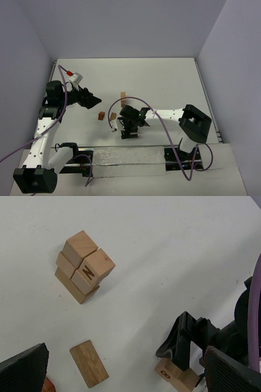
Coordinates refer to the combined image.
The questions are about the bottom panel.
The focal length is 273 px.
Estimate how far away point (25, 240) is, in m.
0.402
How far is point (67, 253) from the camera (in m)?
0.345
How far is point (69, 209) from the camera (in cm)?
45.3
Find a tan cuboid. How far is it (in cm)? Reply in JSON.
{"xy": [89, 363], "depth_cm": 37.0}
